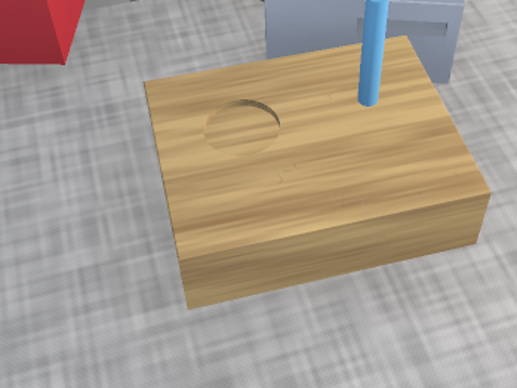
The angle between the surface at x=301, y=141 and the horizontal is 0°.
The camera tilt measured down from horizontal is 52°.
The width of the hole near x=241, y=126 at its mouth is 1.1 inches.
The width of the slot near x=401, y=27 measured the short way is 0.3 inches.
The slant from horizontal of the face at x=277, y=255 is 90°.
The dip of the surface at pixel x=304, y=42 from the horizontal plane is 90°.
